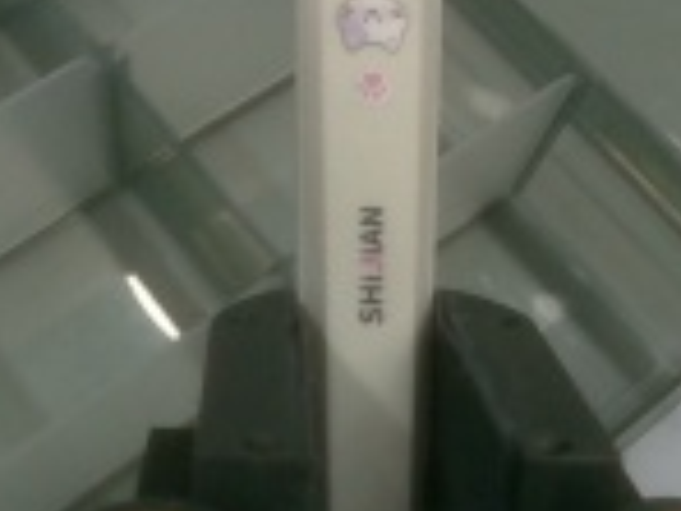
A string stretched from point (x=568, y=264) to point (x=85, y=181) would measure 96 millimetres.
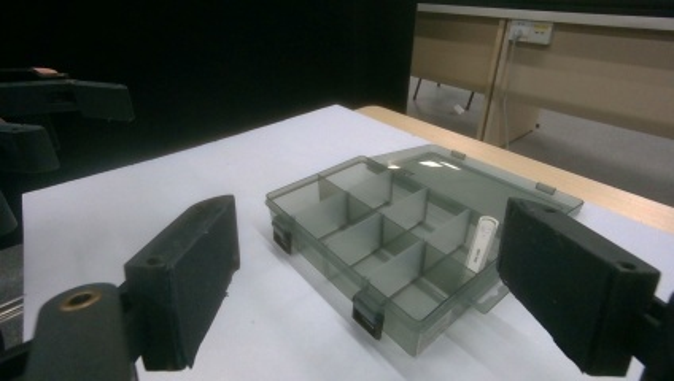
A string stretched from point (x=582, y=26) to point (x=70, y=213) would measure 1602 millimetres.
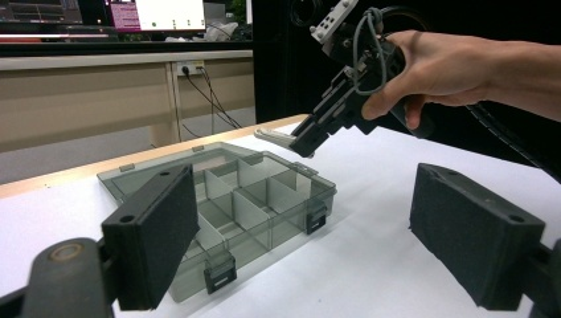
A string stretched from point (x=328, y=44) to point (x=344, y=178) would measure 224 millimetres.
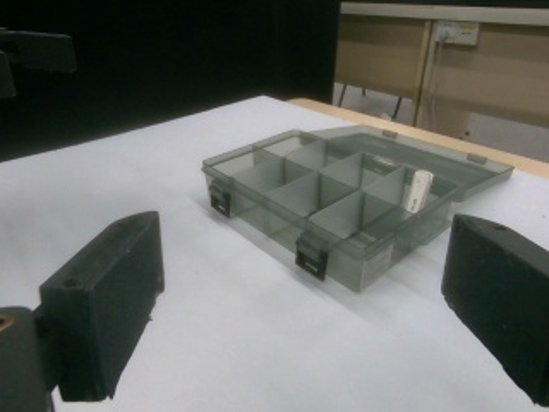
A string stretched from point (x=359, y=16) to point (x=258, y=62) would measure 701 millimetres.
